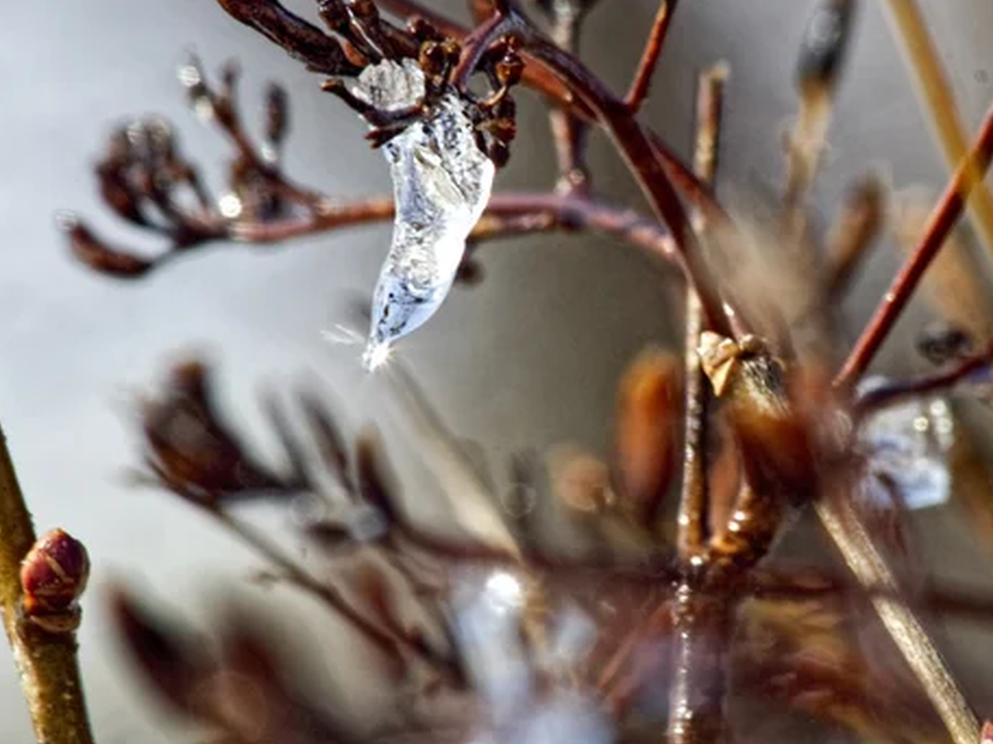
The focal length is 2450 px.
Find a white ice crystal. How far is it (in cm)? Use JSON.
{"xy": [423, 201], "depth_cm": 14.5}
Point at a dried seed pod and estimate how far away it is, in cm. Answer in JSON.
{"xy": [647, 429], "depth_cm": 18.6}
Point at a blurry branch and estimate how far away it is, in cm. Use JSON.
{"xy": [954, 129], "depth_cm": 16.7}
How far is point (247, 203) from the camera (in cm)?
22.1
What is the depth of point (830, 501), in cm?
14.8
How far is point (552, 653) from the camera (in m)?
0.192
